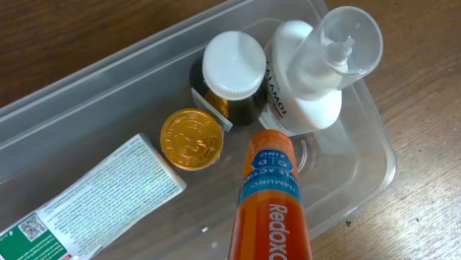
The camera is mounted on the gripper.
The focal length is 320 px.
Q1. More than 1.7 cm wide: is that true of the white cap at [234, 59]?
a) Yes
b) No
A1. a)

Q2. Which is closer to the camera if you compare the white bottle and the container at [28, 149]?
a) the container
b) the white bottle
A2. b)

Q3. What's the z-distance of the white cap at [234, 59] from the camera?
a) 6.8 cm
b) 70.7 cm
c) 14.8 cm
d) 32.3 cm
A3. c)

Q4. how far is the container at [28, 149] from the white bottle at [321, 57] in real life
a) 23.0 cm
b) 11.9 cm
A4. a)

